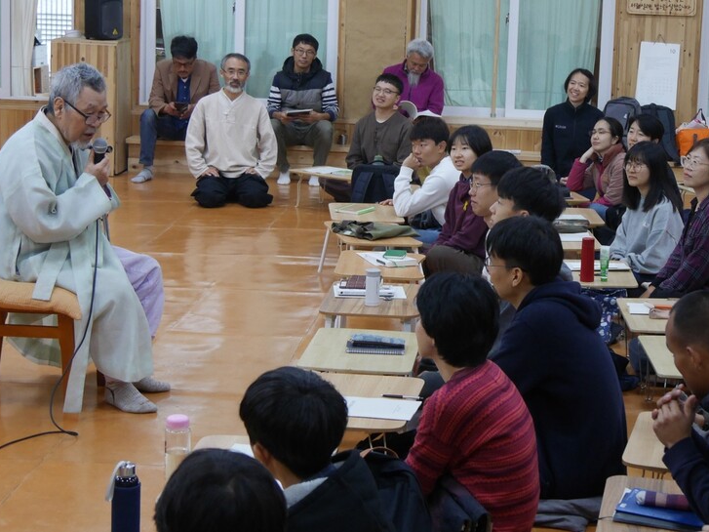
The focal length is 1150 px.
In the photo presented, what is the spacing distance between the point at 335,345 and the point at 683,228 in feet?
8.29

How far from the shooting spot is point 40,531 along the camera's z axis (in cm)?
342

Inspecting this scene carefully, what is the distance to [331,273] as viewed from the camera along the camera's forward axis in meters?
7.15

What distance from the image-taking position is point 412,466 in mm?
2699

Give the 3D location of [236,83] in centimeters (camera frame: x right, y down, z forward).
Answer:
(-98, -152, 958)

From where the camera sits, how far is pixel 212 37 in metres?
11.4

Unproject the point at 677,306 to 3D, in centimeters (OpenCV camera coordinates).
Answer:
(78, 10, 279)

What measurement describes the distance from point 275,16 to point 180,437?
899 cm

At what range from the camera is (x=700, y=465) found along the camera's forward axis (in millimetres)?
2516

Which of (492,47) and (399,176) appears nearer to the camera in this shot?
(399,176)

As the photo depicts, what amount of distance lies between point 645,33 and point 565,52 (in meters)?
0.78

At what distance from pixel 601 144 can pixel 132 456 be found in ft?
16.3

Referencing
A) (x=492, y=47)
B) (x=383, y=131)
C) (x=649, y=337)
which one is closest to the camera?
(x=649, y=337)

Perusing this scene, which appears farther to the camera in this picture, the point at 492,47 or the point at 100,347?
the point at 492,47

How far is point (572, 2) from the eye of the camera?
1099cm

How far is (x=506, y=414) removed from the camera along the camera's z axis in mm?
2659

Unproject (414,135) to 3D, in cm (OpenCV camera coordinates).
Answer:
(34, -73, 646)

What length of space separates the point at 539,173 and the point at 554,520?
1784 mm

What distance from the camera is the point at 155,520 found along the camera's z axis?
5.41 feet

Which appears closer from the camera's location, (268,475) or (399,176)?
(268,475)

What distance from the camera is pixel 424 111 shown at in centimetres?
1010

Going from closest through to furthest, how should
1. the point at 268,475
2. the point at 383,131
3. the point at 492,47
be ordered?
the point at 268,475 < the point at 383,131 < the point at 492,47

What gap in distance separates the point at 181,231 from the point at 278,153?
2530 mm
